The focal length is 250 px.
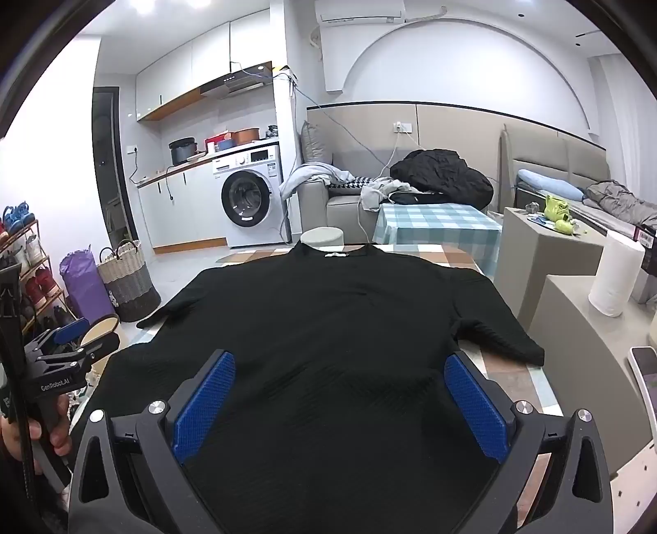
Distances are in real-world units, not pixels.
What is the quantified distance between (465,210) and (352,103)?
172.2 centimetres

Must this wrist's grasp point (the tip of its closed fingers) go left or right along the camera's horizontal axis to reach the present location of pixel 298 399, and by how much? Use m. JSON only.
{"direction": "left", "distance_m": 0.042}

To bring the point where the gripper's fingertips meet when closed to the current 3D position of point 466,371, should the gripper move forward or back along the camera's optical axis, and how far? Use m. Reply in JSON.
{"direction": "back", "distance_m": 0.035}

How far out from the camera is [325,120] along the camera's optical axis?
2195 millimetres

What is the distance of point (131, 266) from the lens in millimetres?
1169

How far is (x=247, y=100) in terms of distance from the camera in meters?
2.10

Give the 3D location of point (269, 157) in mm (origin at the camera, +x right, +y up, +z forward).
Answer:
(-559, 1055, 1867)

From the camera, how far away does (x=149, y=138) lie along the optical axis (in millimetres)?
2060

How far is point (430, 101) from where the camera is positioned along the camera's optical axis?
2.00m

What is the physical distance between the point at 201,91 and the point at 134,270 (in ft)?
6.53

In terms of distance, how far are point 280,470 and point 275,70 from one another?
2.42 metres

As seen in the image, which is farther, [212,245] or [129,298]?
[212,245]

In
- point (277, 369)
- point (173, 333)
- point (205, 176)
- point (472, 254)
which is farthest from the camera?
point (205, 176)

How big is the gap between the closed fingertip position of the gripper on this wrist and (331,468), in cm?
13.8

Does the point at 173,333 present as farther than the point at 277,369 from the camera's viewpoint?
Yes

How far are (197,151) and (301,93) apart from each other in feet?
4.02

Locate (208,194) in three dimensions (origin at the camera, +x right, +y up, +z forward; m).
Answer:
(-1.251, 0.862, 2.112)

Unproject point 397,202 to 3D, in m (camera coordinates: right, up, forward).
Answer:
(0.412, 0.541, 1.593)

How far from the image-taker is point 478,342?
0.29 metres

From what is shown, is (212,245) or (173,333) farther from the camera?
(212,245)

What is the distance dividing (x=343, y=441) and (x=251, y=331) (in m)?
0.22

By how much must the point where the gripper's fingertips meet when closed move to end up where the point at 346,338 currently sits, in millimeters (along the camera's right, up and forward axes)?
(12, -38, 200)

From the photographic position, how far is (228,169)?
192.7 cm

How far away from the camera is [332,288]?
0.45 m

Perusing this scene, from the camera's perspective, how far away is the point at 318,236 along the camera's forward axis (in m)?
1.69

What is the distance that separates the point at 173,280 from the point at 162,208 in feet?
3.44

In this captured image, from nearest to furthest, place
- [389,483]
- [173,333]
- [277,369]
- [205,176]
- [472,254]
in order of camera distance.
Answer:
1. [389,483]
2. [277,369]
3. [173,333]
4. [472,254]
5. [205,176]
